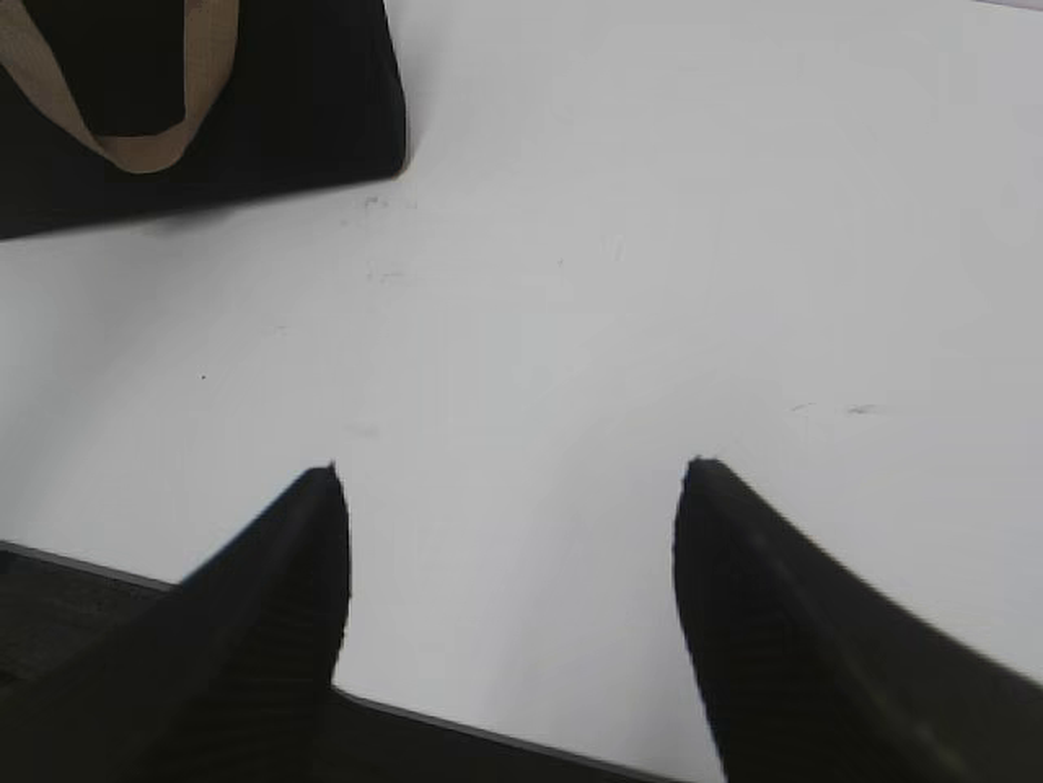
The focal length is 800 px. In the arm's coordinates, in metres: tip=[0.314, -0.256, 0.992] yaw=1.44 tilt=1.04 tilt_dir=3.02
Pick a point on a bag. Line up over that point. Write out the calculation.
Bag: at (147, 150)
Where the gripper would land: (518, 765)
Error right in the picture ~ -0.188 m
Error up in the picture ~ 0.283 m
Picture right, in the arm's axes = (cos(yaw), sin(yaw)) = (cos(1.44), sin(1.44)) = (0.130, 0.991)
Picture up, in the arm's axes = (-sin(yaw), cos(yaw)) = (-0.991, 0.130)
Move = error right * picture right + error up * picture up = -0.188 * (0.130, 0.991) + 0.283 * (-0.991, 0.130) = (-0.305, -0.150) m
Target = tip + move = (0.314, -0.256) + (-0.305, -0.150) = (0.009, -0.406) m
Length of the move = sqrt((-0.305)**2 + (-0.150)**2) = 0.340 m
Lined up before moving (within 0.02 m)? 0.340 >= 0.02, so no
